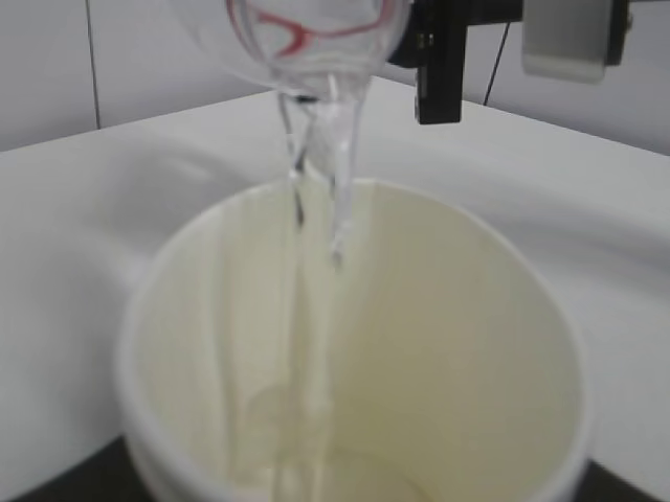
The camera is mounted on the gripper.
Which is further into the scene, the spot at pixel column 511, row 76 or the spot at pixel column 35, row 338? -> spot at pixel column 511, row 76
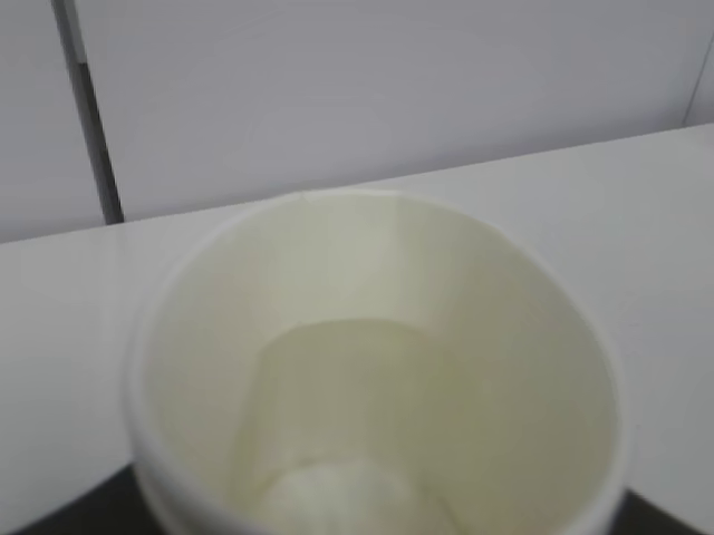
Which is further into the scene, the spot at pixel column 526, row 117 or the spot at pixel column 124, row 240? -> spot at pixel column 526, row 117
